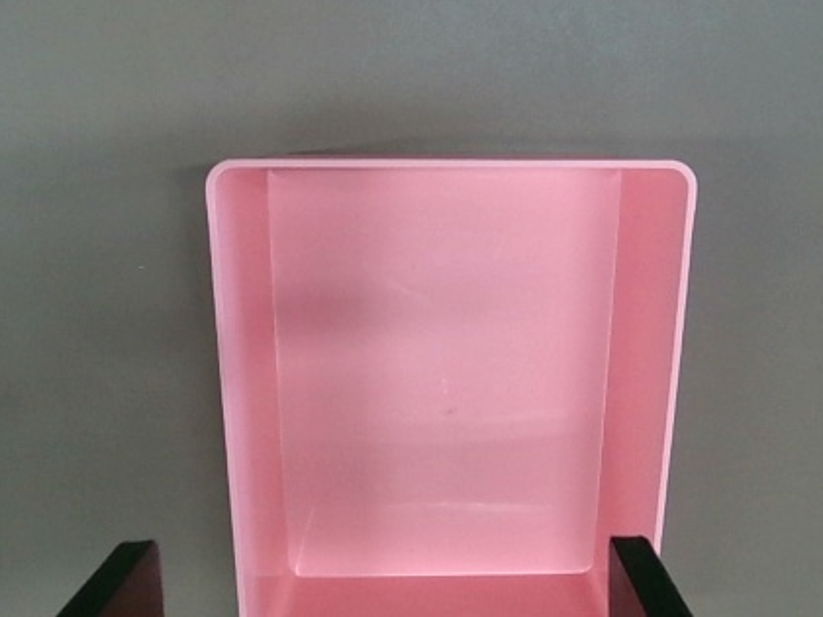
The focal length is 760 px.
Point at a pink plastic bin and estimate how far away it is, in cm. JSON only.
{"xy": [451, 332], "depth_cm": 49.4}
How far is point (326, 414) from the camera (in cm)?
50.8
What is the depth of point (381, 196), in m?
0.467
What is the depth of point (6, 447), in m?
0.509
